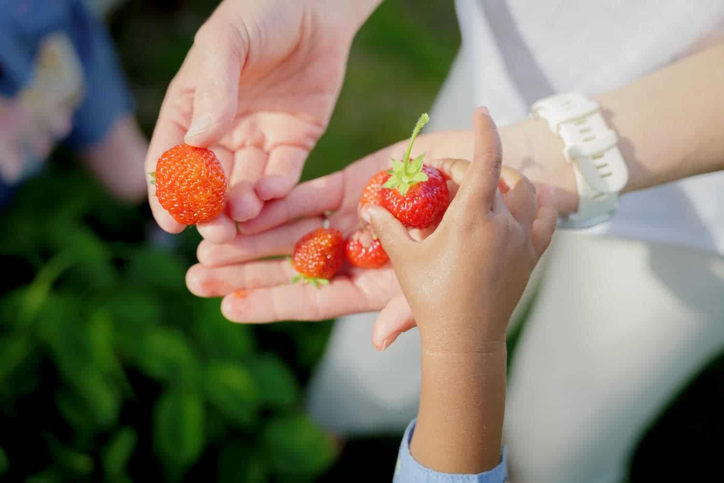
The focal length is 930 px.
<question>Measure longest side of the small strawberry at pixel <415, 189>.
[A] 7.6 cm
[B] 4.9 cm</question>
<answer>B</answer>
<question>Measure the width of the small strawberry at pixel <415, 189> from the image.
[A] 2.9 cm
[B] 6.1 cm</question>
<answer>A</answer>
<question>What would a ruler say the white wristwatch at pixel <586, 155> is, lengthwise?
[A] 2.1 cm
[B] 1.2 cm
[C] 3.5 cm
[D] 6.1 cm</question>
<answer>D</answer>
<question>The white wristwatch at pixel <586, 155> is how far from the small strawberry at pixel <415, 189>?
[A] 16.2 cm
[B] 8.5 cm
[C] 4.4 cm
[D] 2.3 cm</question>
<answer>B</answer>
